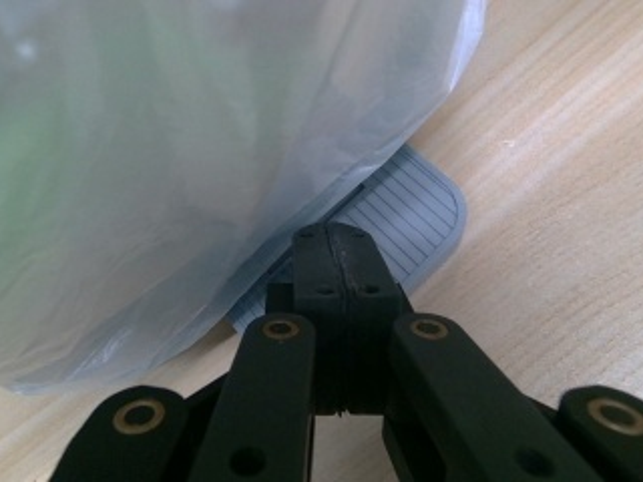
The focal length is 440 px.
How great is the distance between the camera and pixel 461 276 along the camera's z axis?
11.9cm

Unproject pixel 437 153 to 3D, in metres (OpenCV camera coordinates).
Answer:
(0.035, -0.027, 0.136)

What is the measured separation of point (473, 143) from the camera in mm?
133

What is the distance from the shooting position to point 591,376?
102 millimetres

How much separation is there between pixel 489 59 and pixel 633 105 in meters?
0.043

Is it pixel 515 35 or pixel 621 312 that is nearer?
pixel 621 312

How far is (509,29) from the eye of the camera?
145 mm

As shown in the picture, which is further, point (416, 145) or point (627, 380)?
point (416, 145)

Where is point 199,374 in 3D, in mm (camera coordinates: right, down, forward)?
(-37, 41, 131)

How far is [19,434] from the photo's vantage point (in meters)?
0.142

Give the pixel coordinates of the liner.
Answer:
(139,151)

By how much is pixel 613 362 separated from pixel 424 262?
0.047 metres

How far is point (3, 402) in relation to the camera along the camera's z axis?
149mm

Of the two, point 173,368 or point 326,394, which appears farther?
point 173,368

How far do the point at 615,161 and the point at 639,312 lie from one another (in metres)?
0.040

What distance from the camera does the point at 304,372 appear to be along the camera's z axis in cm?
5.8

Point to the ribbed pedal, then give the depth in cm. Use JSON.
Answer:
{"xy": [404, 213], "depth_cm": 12.1}

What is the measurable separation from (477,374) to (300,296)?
0.104 feet

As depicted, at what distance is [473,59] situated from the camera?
0.145 metres
